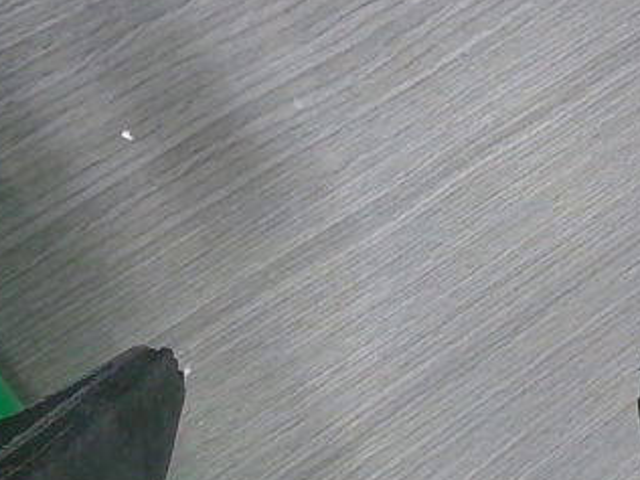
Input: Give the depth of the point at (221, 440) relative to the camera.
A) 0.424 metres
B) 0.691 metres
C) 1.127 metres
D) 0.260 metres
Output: D
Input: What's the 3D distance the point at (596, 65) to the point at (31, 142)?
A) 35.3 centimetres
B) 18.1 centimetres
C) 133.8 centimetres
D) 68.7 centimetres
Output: B
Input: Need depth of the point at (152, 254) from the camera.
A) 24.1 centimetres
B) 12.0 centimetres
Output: A
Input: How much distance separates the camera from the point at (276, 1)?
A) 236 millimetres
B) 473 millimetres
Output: A
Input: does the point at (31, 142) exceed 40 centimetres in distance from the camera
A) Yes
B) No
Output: B
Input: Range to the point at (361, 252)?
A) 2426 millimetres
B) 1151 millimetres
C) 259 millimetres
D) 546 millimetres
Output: C
